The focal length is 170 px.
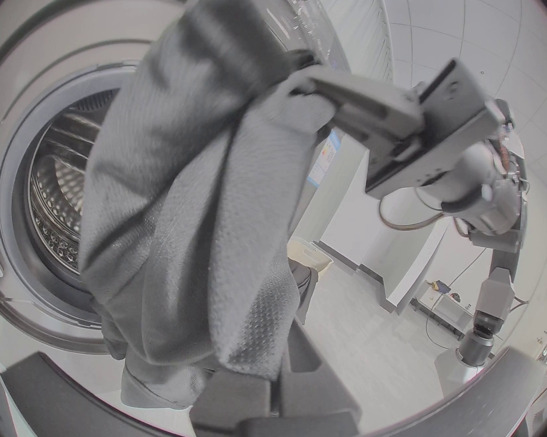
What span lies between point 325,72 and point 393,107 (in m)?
0.042

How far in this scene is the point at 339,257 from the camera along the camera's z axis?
7.847 feet

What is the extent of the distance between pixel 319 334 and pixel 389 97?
102.8 centimetres

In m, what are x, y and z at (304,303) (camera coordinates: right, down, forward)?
(0.108, 0.297, 0.552)

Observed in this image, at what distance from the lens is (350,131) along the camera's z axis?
0.100m

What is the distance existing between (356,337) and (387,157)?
119.3 centimetres

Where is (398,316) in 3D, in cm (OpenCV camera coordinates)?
(132.0, 103.5, 140.0)

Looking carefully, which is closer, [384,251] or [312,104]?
[312,104]

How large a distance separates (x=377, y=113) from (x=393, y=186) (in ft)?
0.196

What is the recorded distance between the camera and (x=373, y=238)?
218.0 cm

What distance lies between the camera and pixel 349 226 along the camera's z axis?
7.649ft

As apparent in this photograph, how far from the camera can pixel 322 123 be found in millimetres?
81

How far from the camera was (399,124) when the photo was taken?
2.84 inches

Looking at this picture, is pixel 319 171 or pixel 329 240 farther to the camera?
pixel 329 240

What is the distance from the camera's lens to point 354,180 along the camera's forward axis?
2.310m

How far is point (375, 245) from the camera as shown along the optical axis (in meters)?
2.249

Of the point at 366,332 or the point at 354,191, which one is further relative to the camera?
the point at 354,191
